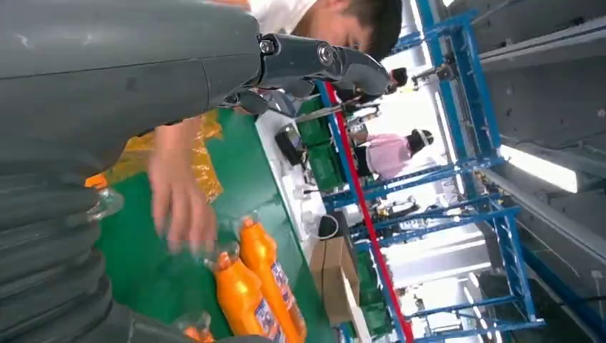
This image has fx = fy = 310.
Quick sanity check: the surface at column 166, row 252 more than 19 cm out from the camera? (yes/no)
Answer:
Yes
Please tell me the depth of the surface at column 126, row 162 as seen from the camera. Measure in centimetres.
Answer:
40.6 cm
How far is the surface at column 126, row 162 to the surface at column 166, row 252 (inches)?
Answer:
5.3 in
